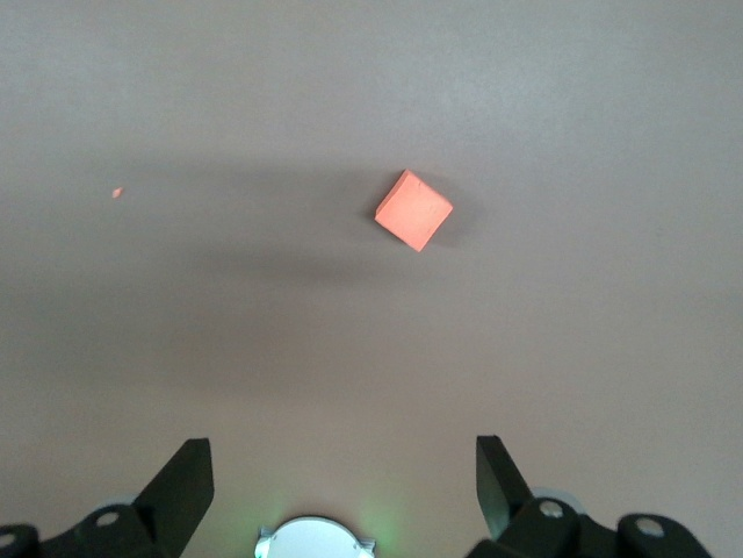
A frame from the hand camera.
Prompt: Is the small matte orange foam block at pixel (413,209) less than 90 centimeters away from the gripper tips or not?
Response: Yes

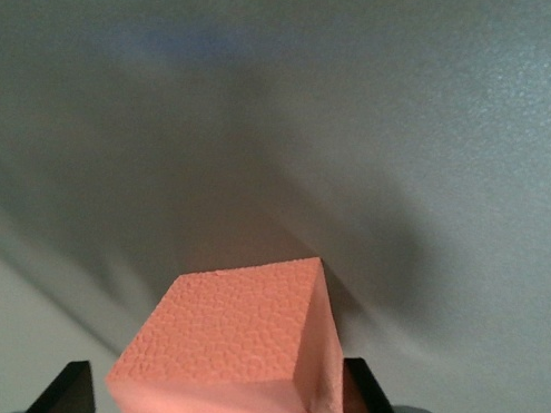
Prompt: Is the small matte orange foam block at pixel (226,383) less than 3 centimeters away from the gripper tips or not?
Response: No

